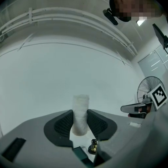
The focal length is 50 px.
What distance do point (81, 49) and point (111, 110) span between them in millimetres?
1002

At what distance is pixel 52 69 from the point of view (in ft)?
1.549

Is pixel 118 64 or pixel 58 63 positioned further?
pixel 118 64

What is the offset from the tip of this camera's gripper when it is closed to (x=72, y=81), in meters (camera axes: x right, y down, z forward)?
(-0.118, -0.076, 0.393)

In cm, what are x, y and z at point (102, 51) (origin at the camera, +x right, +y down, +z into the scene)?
(42.1, -73.9, 97.9)

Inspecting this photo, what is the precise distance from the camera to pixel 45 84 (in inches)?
15.74

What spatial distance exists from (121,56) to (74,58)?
5.680 ft

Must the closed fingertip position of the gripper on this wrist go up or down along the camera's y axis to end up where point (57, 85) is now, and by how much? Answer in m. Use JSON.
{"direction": "up", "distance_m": 0.036}

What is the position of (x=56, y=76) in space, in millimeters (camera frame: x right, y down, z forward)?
(-283, -73, 460)

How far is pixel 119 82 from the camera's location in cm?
77.3

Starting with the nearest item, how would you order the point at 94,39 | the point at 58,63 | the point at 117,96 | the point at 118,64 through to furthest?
the point at 58,63 < the point at 117,96 < the point at 118,64 < the point at 94,39

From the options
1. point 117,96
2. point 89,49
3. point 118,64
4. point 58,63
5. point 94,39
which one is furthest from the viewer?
point 94,39

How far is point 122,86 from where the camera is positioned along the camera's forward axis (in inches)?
29.85

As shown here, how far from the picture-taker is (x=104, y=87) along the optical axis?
620 mm

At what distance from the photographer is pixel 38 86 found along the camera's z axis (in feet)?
1.207

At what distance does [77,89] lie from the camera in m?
0.493

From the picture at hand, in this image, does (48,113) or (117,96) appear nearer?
(48,113)

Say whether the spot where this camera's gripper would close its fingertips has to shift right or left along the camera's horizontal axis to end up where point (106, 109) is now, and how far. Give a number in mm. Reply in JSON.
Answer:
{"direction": "right", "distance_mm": 263}

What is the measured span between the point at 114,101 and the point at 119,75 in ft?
1.861

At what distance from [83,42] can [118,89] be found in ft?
3.758

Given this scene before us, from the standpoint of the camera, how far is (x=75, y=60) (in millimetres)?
619

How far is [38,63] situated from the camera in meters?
0.433

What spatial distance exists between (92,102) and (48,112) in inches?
16.51

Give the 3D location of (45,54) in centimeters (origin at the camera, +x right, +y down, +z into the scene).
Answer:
(-51.5, -40.2, 50.0)

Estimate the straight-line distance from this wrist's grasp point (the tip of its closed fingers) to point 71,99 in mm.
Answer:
359

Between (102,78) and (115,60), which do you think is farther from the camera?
(115,60)

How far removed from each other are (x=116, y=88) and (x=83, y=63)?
2.029 ft
